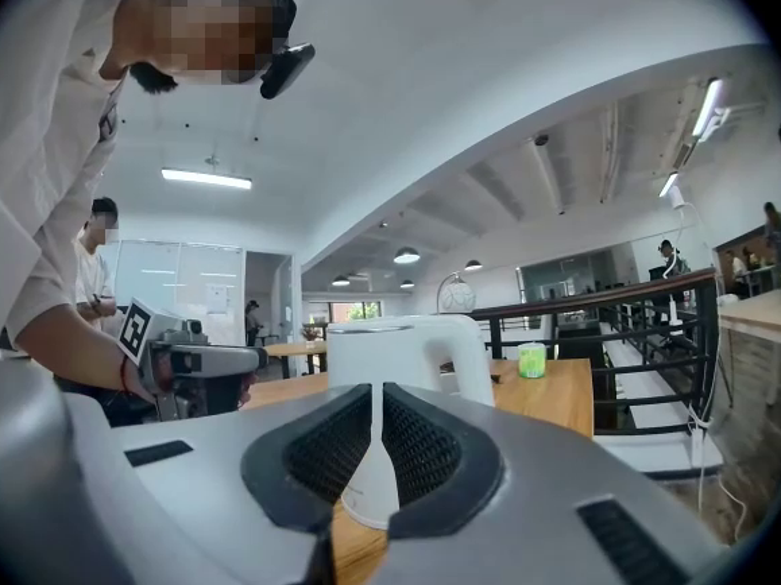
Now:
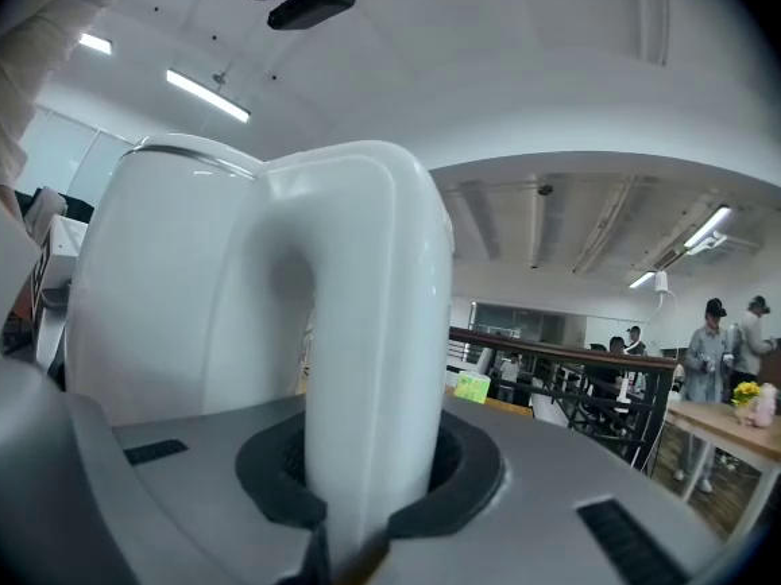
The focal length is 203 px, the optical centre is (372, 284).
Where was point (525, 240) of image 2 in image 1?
[543, 190]
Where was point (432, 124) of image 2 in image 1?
[414, 128]
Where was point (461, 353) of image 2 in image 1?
[523, 323]
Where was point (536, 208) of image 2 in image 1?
[540, 157]
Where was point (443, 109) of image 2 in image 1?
[417, 110]
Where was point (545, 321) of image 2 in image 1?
[593, 260]
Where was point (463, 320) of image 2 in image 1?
[513, 290]
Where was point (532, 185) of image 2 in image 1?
[528, 139]
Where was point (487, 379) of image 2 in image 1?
[543, 347]
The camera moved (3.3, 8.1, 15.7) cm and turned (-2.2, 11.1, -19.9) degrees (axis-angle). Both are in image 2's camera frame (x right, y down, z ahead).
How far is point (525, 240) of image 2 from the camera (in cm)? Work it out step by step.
Same point in image 1: (543, 190)
Lens distortion: too large to triangulate
Estimated depth: about 444.2 cm
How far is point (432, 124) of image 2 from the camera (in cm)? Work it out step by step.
Same point in image 1: (414, 128)
Lens distortion: too large to triangulate
Estimated depth: about 168.7 cm
